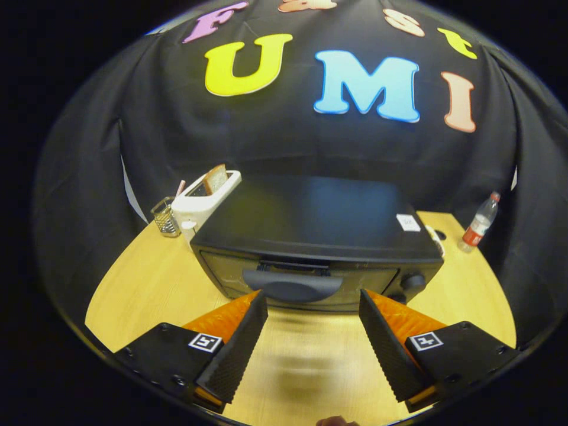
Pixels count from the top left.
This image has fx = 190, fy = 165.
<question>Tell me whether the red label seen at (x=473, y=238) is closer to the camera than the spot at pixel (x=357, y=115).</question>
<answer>Yes.</answer>
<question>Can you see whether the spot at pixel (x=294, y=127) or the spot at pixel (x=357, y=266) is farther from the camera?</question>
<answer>The spot at pixel (x=294, y=127).</answer>
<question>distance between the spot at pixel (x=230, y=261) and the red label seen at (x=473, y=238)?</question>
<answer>0.588 m.</answer>
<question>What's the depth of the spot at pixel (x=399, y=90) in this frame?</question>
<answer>0.413 m.</answer>
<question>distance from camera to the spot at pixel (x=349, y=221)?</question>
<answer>0.228 m.</answer>
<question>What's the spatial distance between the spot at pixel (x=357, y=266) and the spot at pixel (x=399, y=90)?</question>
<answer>0.662 m.</answer>
